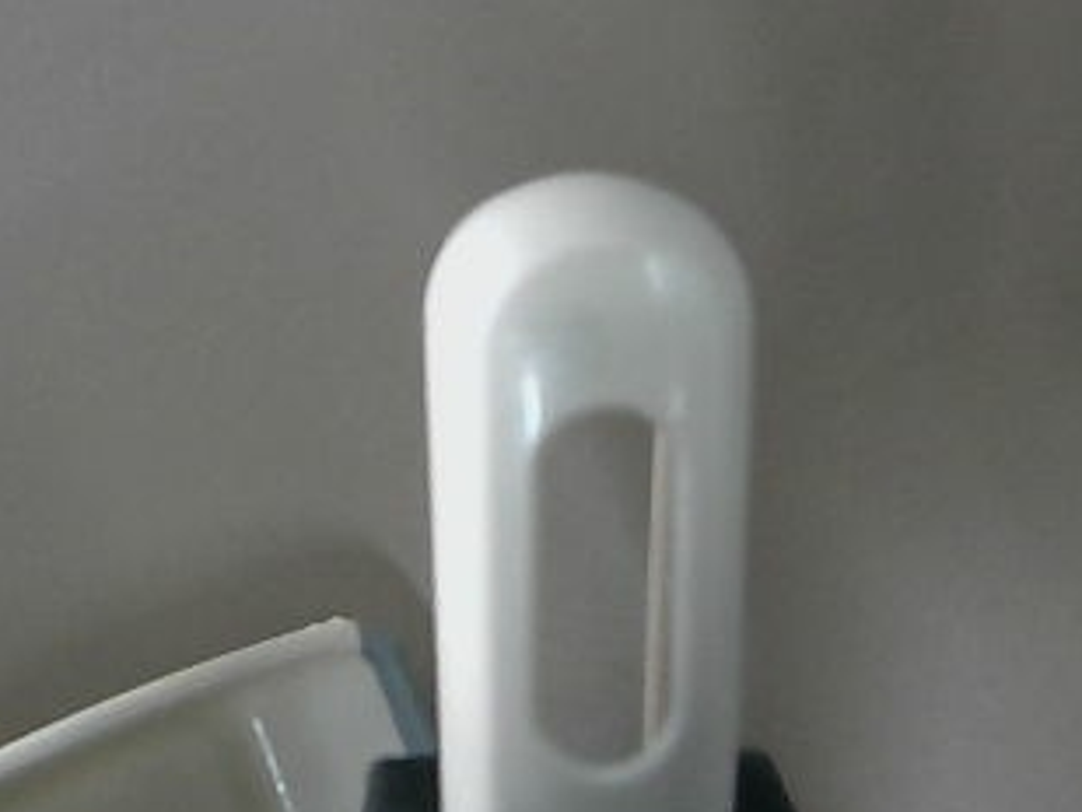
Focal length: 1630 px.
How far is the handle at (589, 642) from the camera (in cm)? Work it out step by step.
Actual size ≈ 2.5 cm
Opposite edges: (439, 642), (737, 642)
Size in pixels = 737 - 439 = 298 px
Depth = focal length * actual size / size in pixels = 1630 * 2.5 / 298 = 13.7 cm
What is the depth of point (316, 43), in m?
0.237
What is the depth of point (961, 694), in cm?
21.2
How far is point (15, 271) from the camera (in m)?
0.249
